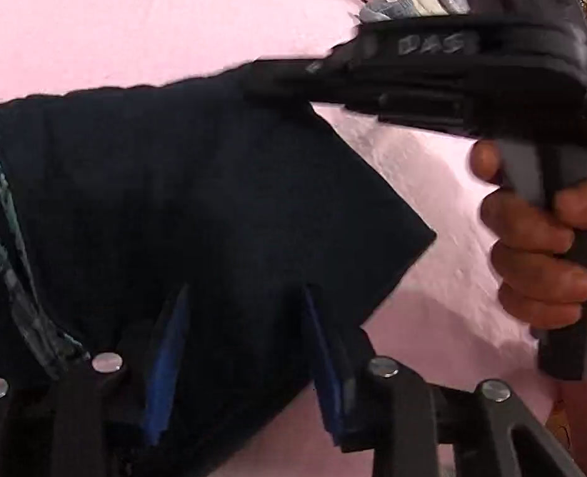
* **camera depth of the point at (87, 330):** 4.1 in
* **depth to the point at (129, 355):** 3.2 in
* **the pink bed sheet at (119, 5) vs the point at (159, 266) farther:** the pink bed sheet at (119, 5)
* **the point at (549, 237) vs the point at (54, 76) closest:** the point at (549, 237)
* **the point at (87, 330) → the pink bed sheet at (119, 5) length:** 9.1 in
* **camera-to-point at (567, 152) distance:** 4.8 in
